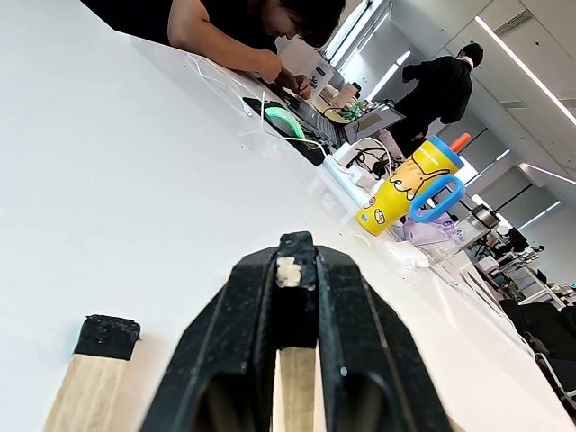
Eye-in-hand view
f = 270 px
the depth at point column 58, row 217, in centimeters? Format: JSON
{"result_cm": 17.0}
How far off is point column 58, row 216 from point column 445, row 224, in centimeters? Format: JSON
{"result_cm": 74.2}
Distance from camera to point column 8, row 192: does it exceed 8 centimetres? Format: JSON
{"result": true}
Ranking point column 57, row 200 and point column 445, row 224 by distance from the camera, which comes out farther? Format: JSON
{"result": "point column 445, row 224"}
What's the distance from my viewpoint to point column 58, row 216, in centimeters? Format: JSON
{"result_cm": 17.0}
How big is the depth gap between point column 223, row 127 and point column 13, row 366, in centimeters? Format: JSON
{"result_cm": 32.8}
